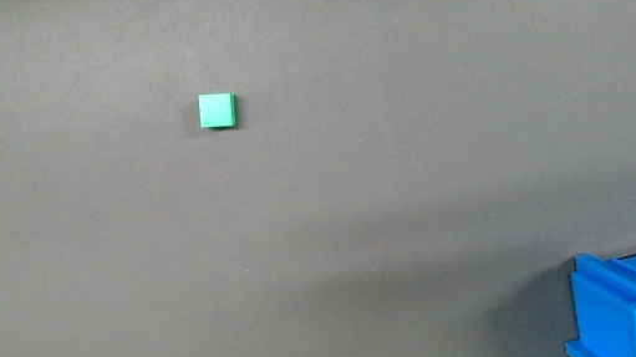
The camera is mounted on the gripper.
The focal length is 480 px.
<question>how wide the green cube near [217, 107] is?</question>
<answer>I'd put it at 40 mm.</answer>
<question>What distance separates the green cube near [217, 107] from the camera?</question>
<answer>Roughly 549 mm.</answer>
